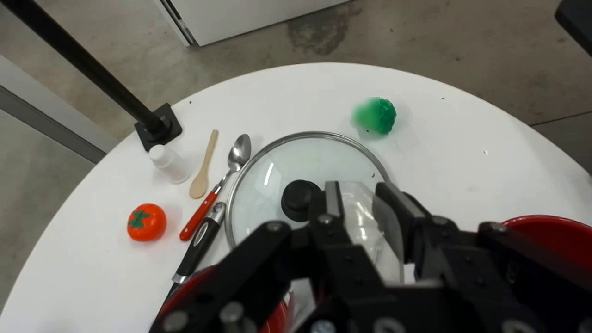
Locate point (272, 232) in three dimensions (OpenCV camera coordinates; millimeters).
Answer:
(-8, 22, 116)

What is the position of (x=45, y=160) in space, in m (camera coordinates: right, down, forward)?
(-1.368, -0.038, 1.864)

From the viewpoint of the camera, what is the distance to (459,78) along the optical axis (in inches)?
53.30

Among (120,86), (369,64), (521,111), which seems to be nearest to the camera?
(120,86)

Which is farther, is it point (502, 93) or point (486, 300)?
point (502, 93)

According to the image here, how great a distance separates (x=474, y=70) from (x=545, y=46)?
0.274 m

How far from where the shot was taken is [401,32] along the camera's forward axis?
1.551 meters

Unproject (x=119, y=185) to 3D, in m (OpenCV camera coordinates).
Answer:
(-0.326, 0.034, 0.630)

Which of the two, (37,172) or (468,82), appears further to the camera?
(37,172)

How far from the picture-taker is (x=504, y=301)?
83mm

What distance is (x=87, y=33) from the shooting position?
2287mm

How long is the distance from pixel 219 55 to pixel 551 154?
166.1 centimetres

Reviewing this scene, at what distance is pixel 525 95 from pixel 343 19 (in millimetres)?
882

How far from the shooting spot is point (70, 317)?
0.533 metres

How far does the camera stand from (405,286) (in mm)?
98

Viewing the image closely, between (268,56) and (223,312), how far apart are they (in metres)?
1.736

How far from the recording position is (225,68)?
5.775 ft

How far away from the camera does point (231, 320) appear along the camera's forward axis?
0.084 m

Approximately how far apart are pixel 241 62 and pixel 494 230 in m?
1.755

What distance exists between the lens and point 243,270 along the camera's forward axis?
9.9 centimetres

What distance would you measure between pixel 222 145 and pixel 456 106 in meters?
0.387

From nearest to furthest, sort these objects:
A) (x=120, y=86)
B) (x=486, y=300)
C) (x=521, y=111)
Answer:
(x=486, y=300)
(x=120, y=86)
(x=521, y=111)

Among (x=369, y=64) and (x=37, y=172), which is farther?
(x=37, y=172)
